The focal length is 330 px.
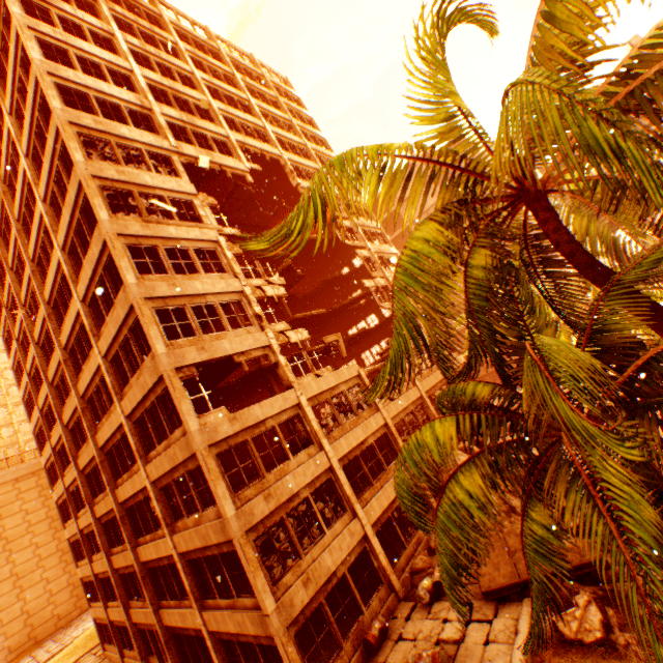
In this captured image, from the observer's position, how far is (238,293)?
15.9 metres

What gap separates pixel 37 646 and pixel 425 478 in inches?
2111

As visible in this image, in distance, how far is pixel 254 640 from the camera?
436 inches

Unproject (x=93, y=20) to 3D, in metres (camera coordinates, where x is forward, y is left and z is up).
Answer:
(18.91, 13.56, 17.75)

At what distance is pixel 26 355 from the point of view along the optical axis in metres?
25.5

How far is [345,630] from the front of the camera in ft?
41.2

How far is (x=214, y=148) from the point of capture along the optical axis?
20797mm

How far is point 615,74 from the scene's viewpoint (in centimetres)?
373

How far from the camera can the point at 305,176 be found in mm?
27594

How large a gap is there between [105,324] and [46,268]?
31.9 feet

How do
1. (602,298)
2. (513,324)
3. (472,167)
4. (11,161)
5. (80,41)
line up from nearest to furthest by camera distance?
1. (513,324)
2. (602,298)
3. (472,167)
4. (80,41)
5. (11,161)

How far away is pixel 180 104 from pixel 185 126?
13.0 ft

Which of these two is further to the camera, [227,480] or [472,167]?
[227,480]

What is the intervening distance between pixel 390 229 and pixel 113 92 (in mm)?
39832

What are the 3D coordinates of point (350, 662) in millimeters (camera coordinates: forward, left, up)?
(10938, -632, -10920)

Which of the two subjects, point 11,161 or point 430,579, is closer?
point 430,579

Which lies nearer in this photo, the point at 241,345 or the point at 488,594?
the point at 488,594

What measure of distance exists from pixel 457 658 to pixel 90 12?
119ft

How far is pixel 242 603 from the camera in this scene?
1115 centimetres

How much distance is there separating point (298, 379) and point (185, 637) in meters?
12.4

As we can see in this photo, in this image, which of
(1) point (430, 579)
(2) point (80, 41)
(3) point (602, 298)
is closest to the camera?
(3) point (602, 298)

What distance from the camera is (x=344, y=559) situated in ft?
41.6

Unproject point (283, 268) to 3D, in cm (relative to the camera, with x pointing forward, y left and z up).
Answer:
(2402, 349, 454)
